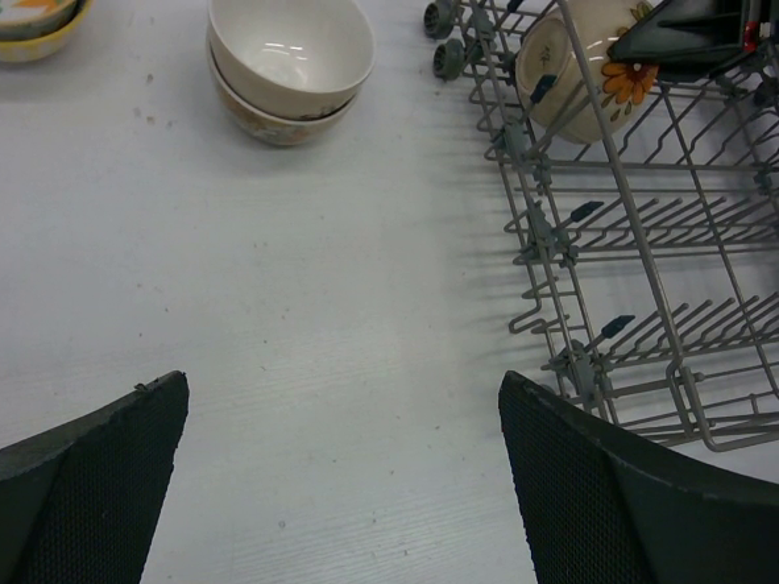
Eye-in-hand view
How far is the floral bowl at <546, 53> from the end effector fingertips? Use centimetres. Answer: 37.7 centimetres away.
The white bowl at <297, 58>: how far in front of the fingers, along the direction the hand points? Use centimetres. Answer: 34.0 centimetres.
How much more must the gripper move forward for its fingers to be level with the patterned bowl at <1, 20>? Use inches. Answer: 12.3 inches more.
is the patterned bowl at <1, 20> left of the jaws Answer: Yes.
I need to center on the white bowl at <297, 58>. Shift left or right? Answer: For the white bowl at <297, 58>, it's left.
